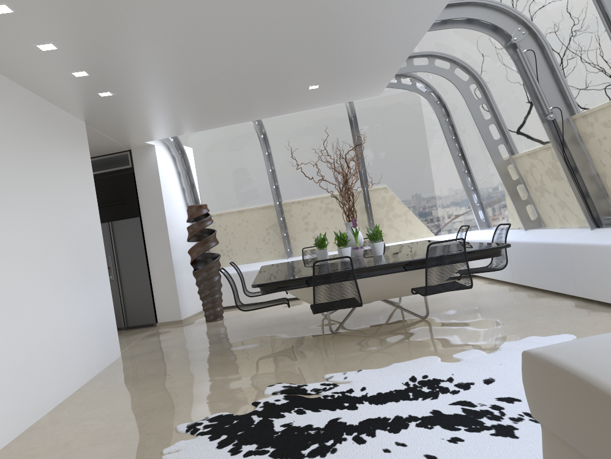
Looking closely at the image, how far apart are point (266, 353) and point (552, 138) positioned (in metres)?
3.73

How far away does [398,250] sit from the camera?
659cm

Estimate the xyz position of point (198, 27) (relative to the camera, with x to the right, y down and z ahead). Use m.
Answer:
(-0.85, -1.60, 4.32)

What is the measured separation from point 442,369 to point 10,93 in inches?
170

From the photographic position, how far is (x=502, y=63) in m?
6.50

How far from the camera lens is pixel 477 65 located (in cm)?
701

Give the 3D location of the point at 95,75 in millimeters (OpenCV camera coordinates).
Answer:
(-1945, -1431, 5046)

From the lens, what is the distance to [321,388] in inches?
158

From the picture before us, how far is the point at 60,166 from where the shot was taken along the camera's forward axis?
569 cm

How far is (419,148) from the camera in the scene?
9027 mm

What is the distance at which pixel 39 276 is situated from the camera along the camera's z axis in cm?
480

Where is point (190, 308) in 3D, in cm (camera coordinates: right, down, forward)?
(-193, 133, 913)

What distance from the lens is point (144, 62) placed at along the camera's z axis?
4920 millimetres

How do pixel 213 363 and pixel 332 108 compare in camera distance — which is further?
pixel 332 108

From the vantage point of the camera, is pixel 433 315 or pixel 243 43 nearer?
pixel 243 43

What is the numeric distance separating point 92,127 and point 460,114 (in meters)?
5.33

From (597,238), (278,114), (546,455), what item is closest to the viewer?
(546,455)

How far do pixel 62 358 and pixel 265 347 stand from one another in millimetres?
2003

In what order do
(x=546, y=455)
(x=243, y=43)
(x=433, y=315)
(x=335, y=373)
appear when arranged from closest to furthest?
(x=546, y=455) → (x=335, y=373) → (x=243, y=43) → (x=433, y=315)

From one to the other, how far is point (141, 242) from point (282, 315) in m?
2.72

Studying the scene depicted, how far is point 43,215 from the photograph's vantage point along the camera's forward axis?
509cm

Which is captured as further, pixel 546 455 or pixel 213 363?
pixel 213 363

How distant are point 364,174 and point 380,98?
4.28ft
